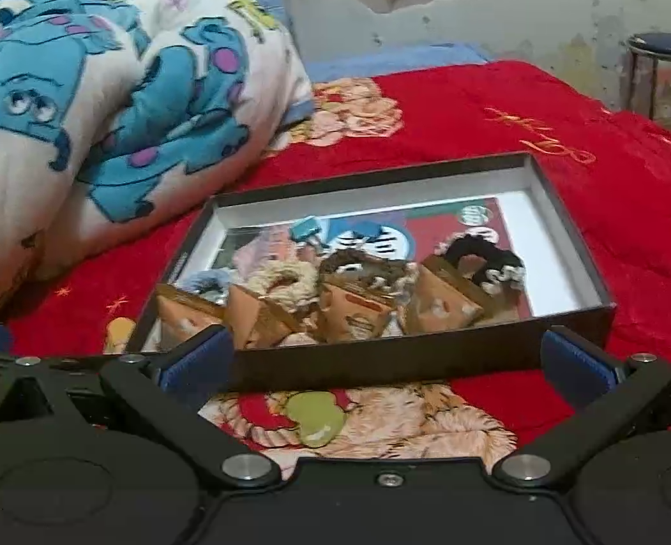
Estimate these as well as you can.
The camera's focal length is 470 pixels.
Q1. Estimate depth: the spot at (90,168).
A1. 49.7 centimeters

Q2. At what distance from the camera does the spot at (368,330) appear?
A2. 29.4 centimeters

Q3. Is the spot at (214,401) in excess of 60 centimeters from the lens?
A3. no

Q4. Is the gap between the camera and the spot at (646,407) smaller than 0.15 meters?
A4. yes

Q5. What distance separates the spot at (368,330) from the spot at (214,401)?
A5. 11.8 centimeters

